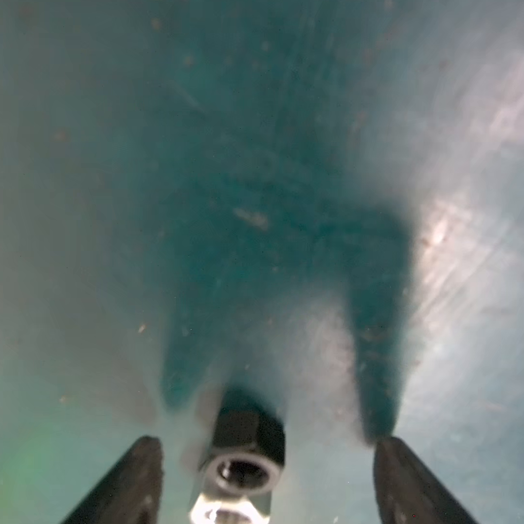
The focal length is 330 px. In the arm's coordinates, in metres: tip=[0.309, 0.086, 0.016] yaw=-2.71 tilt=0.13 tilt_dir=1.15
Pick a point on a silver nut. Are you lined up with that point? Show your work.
Silver nut: pixel (230, 517)
Going straight down, the gripper lands at: (257, 460)
Gap right in the image ≈ -0.008 m
Gap up in the image ≈ -0.022 m
Image right, in the arm's axes = (cos(yaw), sin(yaw)) = (cos(-2.71), sin(-2.71)) = (-0.908, -0.418)
Image up, in the arm's axes = (-sin(yaw), cos(yaw)) = (0.418, -0.908)
Move = gap right * image right + gap up * image up = -0.008 * (-0.908, -0.418) + (-0.022) * (0.418, -0.908) = (-0.002, 0.023) m
New position = tip + move = (0.309, 0.086) + (-0.002, 0.023) = (0.307, 0.109) m
Length of the move = sqrt((-0.002)^2 + 0.023^2) = 0.023 m
Lined up (within 0.02 m)? 0.023 >= 0.02, so no
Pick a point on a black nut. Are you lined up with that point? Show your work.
Black nut: pixel (246, 431)
Going straight down, the gripper lands at: (257, 460)
Gap right in the image ≈ -0.003 m
Gap up in the image ≈ 0.012 m
Image right, in the arm's axes = (cos(yaw), sin(yaw)) = (cos(-2.71), sin(-2.71)) = (-0.908, -0.418)
Image up, in the arm's axes = (-sin(yaw), cos(yaw)) = (0.418, -0.908)
Move = gap right * image right + gap up * image up = -0.003 * (-0.908, -0.418) + 0.012 * (0.418, -0.908) = (0.008, -0.010) m
New position = tip + move = (0.309, 0.086) + (0.008, -0.010) = (0.317, 0.076) m
Length of the move = sqrt(0.008^2 + (-0.010)^2) = 0.013 m
Lined up (within 0.02 m)? 0.013 < 0.02, so yes
